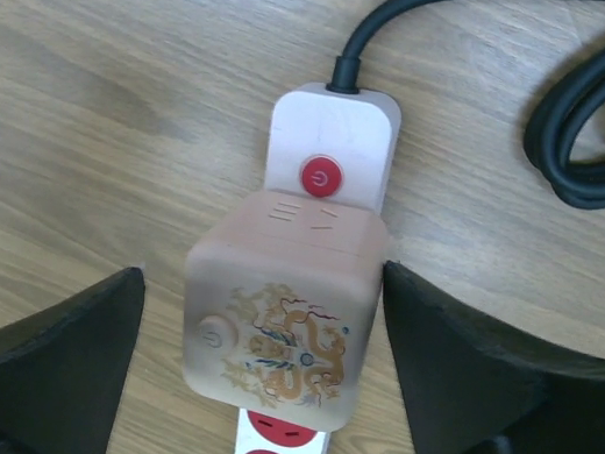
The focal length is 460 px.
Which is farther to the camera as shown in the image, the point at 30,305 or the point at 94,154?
the point at 30,305

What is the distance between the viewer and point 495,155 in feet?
0.637

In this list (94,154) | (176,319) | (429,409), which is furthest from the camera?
(176,319)

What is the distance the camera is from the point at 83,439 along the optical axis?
4.06 inches

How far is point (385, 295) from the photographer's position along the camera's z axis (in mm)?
148

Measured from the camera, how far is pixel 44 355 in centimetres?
8.6

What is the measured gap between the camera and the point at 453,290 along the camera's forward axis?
0.221 meters

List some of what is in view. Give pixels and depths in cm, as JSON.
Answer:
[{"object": "plug", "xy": [282, 324], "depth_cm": 13.1}]

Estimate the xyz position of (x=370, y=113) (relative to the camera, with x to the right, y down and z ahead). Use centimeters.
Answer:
(2.4, -4.0, 16.5)

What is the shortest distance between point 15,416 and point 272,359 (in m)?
0.072

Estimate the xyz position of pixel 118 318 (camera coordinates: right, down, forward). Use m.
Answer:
(-0.051, 0.025, 0.125)

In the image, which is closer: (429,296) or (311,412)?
(429,296)

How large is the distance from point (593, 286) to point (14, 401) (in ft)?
0.734

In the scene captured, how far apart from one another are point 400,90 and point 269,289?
0.107 meters

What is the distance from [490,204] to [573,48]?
0.067 meters

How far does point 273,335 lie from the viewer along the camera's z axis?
0.435ft

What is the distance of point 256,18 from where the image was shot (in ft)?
0.610

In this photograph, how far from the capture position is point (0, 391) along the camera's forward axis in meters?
0.072
